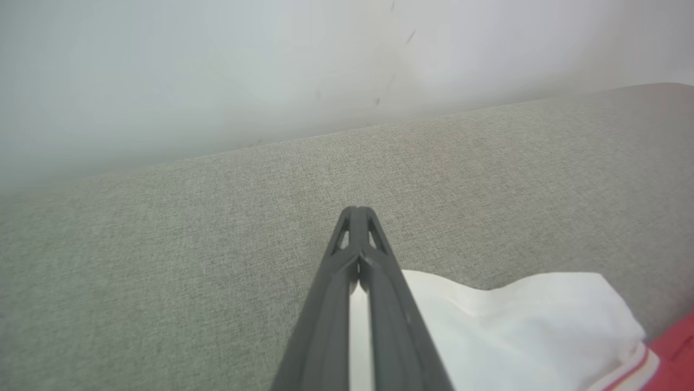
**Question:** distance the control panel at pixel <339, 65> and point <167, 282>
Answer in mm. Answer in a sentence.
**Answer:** There isn't a control panel in this view.

**Question:** Please tell me the depth of the pale wall at pixel <217, 65> as seen from the camera. Answer in mm. Tell me briefly.
**Answer:** 263 millimeters.

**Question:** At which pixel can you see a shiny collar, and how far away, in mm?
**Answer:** I don't see the shiny collar anywhere in the frame.

